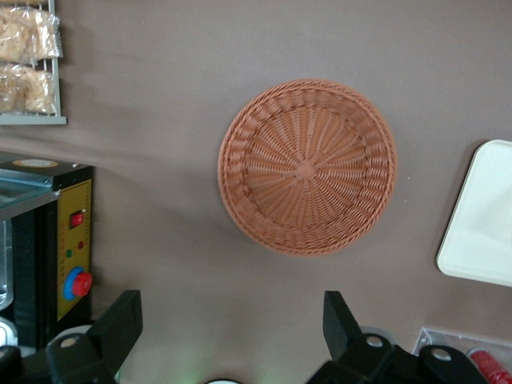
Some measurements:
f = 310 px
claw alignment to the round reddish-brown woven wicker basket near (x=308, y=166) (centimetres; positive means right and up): (10.3, 3.9)
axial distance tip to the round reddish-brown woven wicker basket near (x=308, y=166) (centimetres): 39.5
